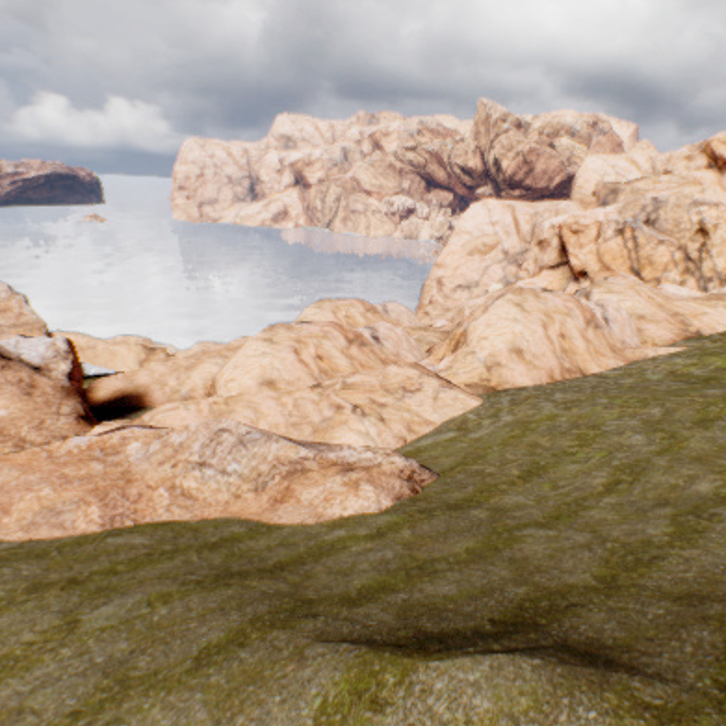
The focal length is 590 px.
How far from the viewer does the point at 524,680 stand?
599 cm

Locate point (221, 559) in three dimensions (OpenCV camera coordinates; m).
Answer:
(-3.25, 4.64, 14.78)

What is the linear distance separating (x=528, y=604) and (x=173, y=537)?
10.8 meters

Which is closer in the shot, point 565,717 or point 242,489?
point 565,717

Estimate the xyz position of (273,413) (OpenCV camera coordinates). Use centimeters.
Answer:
(-390, 223, 2781)

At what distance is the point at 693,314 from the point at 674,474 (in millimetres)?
39405

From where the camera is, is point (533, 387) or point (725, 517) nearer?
point (725, 517)

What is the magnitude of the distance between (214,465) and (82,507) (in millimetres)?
3870

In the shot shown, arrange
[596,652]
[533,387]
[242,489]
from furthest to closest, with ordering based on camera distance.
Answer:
[533,387]
[242,489]
[596,652]

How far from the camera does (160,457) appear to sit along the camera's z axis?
21.1 meters

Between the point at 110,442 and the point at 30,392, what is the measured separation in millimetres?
15251

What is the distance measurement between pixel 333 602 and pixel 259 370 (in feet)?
80.9

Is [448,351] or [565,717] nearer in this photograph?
[565,717]

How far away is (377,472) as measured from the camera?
1997cm

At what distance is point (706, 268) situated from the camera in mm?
66975

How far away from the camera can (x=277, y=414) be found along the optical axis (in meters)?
27.7

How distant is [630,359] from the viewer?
3935cm

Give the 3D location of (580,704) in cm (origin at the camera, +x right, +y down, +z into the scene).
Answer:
(209, 324, 561)

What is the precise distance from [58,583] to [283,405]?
14.6m

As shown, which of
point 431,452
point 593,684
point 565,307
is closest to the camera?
point 593,684

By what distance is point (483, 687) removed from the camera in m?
6.00

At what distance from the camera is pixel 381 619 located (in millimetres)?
9414

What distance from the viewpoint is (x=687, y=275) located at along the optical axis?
67.2m
